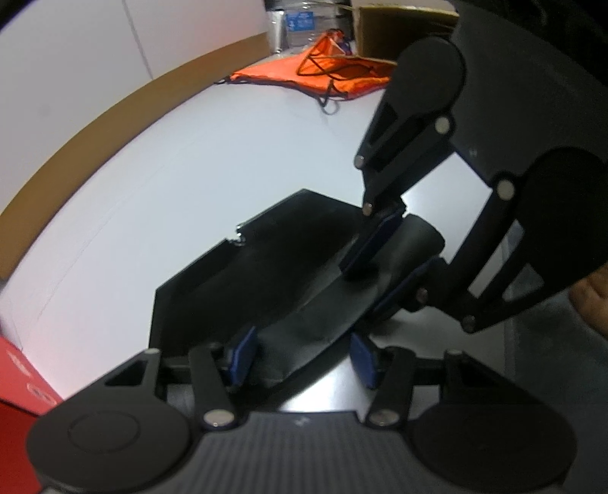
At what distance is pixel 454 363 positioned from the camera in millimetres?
80

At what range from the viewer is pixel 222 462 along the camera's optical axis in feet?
0.146

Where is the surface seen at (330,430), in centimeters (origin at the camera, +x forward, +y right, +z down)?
(5.6, 0.6, 3.7)

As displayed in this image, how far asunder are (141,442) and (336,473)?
0.042 m

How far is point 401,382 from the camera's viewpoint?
0.074 meters

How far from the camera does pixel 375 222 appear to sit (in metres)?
0.127

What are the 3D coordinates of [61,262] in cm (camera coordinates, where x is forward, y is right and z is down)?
(23.2, -27.2, -0.7)

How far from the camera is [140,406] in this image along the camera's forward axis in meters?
0.058

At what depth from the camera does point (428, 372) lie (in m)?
0.088

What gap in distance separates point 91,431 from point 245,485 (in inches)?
1.57

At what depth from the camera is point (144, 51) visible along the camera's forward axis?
33.4 cm

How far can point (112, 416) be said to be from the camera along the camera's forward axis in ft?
0.168

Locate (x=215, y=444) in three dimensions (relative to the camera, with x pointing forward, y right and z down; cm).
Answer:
(5.0, -1.9, 3.8)

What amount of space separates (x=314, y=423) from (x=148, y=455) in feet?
0.126

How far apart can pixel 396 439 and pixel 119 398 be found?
0.072m

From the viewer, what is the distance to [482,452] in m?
0.041

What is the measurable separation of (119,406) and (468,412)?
0.297ft
